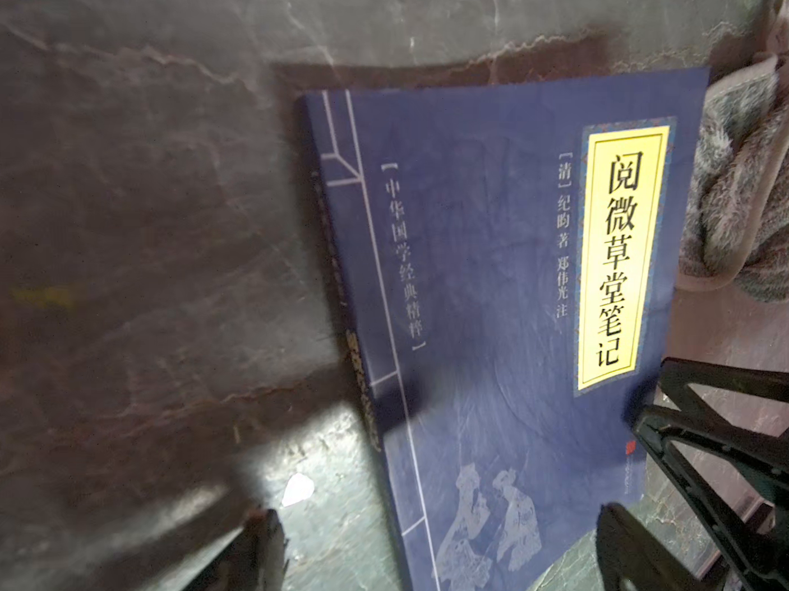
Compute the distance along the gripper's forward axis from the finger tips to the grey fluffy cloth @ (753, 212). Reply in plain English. Along the tool axis, the grey fluffy cloth @ (753, 212) sits beyond the tool tip by 14.1 cm.
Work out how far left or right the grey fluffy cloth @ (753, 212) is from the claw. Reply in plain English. The side-to-side move that centers the gripper on the grey fluffy cloth @ (753, 212) is 16.9 cm to the right.
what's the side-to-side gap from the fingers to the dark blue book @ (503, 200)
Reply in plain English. Lining my fingers up with the dark blue book @ (503, 200) takes a sideways move of 1.9 cm to the right.
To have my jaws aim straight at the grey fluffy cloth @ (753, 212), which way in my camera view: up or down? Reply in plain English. As shown by the wrist cam, the gripper reaches the grey fluffy cloth @ (753, 212) in aim by moving up.
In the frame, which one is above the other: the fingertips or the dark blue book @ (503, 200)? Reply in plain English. The dark blue book @ (503, 200) appears above the fingertips in the frame.
